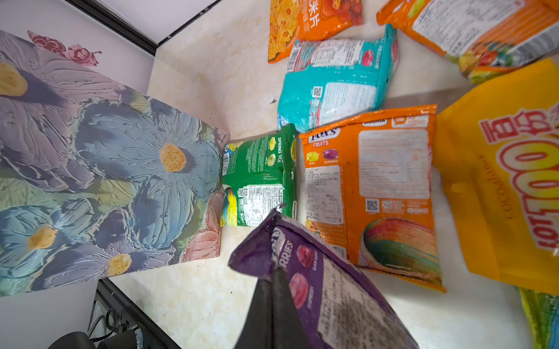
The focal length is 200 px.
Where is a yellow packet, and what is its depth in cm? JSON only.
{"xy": [495, 146], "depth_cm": 13.3}
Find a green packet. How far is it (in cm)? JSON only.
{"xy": [259, 173], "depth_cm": 27.5}
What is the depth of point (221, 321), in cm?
30.7
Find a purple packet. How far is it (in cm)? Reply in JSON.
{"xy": [338, 324], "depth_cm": 9.2}
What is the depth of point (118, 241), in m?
0.210
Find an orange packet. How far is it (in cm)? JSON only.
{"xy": [367, 154], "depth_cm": 19.3}
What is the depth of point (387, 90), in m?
0.216
